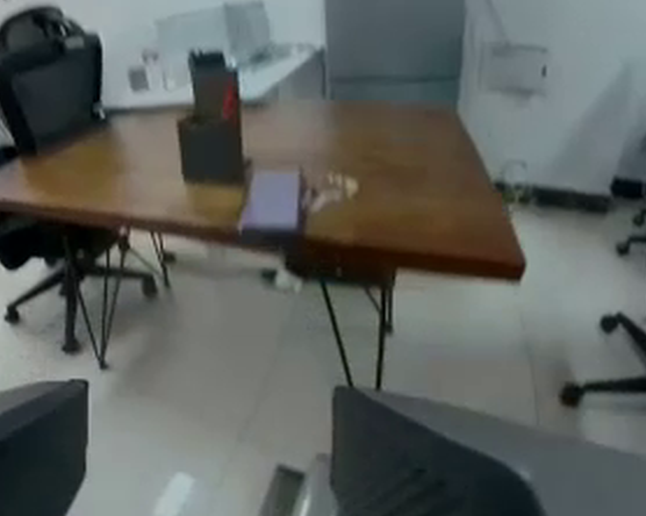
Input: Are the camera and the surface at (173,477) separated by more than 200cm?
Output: No
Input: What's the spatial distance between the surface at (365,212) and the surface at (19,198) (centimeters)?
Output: The distance is about 59.1cm.
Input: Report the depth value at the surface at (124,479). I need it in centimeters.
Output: The depth is 76.5cm.
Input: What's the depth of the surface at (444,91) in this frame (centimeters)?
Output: 134.4cm, roughly.
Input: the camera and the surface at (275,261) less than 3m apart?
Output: Yes
